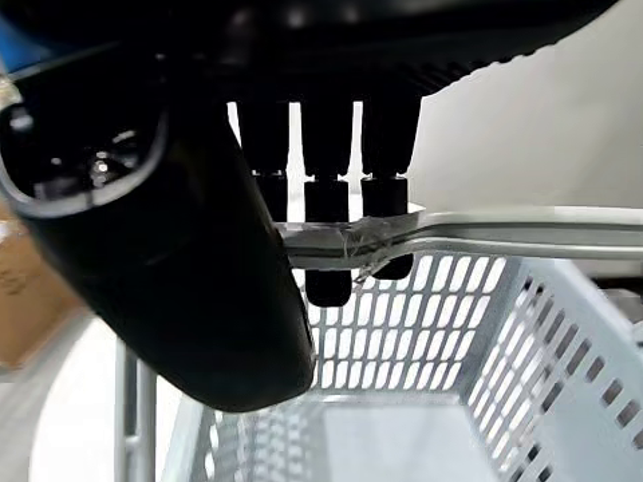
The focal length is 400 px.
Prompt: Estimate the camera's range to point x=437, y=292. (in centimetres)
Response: Roughly 36.6 cm.

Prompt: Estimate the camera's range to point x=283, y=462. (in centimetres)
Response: Roughly 34.9 cm.

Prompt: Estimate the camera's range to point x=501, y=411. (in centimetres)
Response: Roughly 33.7 cm.

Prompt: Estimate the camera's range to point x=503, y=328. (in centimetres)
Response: Roughly 33.3 cm.

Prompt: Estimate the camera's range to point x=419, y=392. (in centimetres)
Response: Roughly 39.7 cm.

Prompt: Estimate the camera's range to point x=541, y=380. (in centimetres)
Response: Roughly 29.0 cm.

